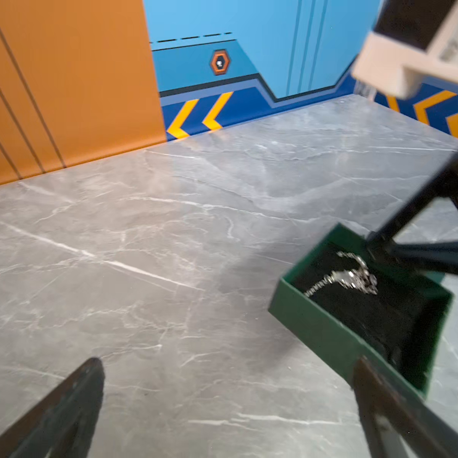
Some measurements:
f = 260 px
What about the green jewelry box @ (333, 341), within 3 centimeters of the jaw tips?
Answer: No
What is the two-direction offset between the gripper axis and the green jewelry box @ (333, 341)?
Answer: 5.9 centimeters right; 3.3 centimeters down
